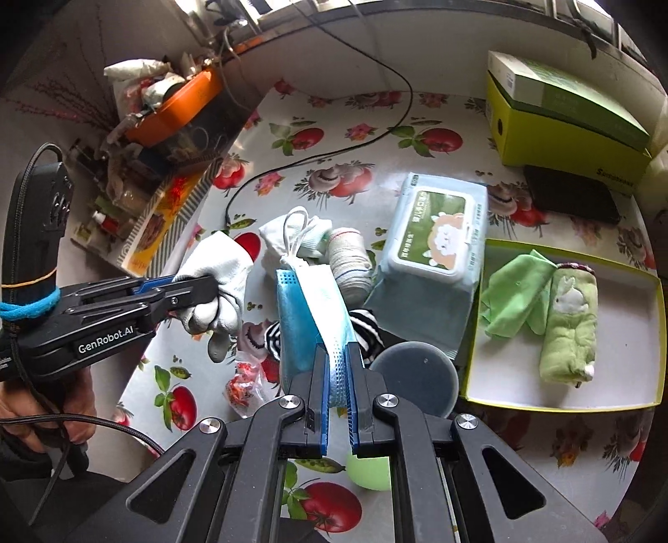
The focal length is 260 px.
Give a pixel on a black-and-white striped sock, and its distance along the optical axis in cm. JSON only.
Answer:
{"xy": [368, 330], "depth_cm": 21.6}

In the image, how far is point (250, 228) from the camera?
0.378m

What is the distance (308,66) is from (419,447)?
1.974ft

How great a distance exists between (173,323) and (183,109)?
1.450 feet

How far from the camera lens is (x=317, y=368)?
0.323 ft

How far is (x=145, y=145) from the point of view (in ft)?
1.523

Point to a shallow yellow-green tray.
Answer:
[555,403]

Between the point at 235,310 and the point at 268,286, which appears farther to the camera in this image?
the point at 268,286

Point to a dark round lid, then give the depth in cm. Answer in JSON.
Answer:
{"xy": [413, 380], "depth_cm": 17.2}

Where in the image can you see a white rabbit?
[570, 300]

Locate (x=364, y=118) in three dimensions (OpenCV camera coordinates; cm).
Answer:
(5.8, -31.0, 40.8)

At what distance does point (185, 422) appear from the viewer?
0.286m

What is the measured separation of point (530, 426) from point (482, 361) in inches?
3.55

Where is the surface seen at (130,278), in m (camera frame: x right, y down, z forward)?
(-0.157, -0.004, 0.152)

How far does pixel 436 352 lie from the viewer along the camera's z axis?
17.1 centimetres

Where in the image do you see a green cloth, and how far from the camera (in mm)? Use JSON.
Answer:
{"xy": [514, 293], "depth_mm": 195}

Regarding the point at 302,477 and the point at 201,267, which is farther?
the point at 302,477

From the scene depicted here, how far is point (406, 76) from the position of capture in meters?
0.355

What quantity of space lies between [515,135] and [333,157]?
28.1cm

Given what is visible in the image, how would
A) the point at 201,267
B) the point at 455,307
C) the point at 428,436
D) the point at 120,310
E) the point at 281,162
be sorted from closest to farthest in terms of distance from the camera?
the point at 428,436
the point at 120,310
the point at 201,267
the point at 455,307
the point at 281,162

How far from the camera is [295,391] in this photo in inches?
3.43

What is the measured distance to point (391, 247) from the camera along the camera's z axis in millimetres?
213
